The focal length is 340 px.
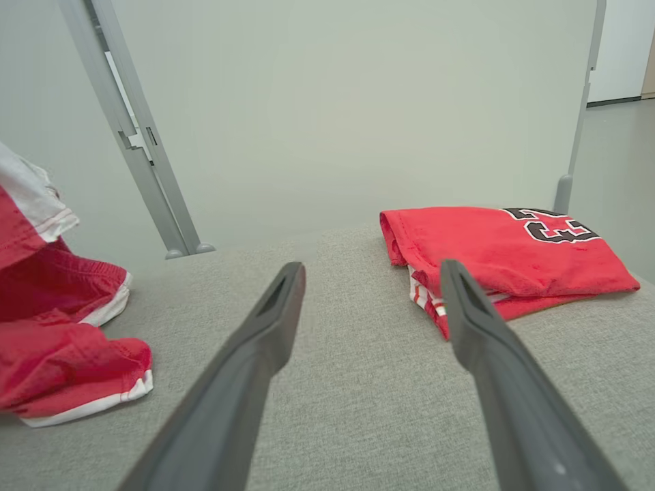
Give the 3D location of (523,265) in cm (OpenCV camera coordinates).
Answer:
(17.2, 1.8, 28.0)

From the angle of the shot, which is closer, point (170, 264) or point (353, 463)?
point (353, 463)

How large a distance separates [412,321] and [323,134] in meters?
0.54

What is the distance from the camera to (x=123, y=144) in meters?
0.68

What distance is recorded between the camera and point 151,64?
62.6 cm

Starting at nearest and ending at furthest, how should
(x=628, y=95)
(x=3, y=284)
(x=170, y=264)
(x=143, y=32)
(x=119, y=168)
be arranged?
1. (x=3, y=284)
2. (x=170, y=264)
3. (x=143, y=32)
4. (x=119, y=168)
5. (x=628, y=95)

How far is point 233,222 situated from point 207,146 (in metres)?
0.17

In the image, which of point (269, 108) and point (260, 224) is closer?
point (269, 108)

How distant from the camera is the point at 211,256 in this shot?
17.92 inches

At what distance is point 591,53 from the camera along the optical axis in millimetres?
706

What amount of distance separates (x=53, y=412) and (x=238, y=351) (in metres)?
0.25

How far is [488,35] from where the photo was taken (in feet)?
2.19

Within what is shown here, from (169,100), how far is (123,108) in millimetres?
85

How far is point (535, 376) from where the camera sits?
6.5 centimetres

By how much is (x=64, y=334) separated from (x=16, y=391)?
0.04 meters

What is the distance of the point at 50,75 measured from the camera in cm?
61.6

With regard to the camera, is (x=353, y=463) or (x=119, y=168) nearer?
(x=353, y=463)

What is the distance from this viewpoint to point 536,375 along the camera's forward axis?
65 millimetres

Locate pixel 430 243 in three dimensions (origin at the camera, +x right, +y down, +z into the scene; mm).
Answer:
(100, -2, 317)

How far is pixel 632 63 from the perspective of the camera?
287.4 centimetres

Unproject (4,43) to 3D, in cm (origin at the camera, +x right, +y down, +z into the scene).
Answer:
(-54.5, -34.0, 58.6)

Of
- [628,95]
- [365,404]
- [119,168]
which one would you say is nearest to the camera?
[365,404]

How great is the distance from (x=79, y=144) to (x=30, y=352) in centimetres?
57.3
